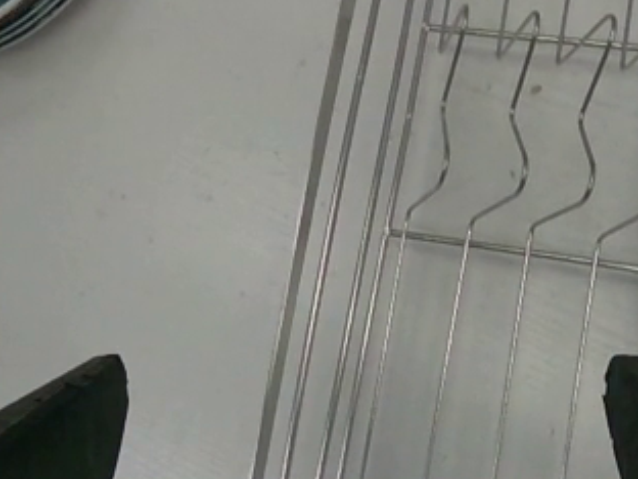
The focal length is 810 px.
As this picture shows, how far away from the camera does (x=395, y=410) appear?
0.40m

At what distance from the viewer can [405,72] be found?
0.43 m

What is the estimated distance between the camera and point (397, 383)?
1.306 ft

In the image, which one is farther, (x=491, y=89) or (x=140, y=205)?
(x=140, y=205)

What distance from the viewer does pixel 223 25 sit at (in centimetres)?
46.3

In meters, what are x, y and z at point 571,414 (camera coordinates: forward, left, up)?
(0.370, -0.119, -0.082)

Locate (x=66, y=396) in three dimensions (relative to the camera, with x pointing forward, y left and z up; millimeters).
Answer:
(125, 38, -24)

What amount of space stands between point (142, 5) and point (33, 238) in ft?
0.49

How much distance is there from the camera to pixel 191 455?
418 mm

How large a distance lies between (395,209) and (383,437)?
0.378 feet

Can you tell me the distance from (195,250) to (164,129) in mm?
73

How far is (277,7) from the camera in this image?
1.499 ft

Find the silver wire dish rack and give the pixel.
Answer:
(385, 166)

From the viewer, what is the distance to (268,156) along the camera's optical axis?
44.0 centimetres

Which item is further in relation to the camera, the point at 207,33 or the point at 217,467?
the point at 207,33

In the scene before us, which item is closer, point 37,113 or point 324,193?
point 324,193

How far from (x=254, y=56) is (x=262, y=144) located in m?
0.05

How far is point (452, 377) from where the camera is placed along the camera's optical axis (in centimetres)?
39.2
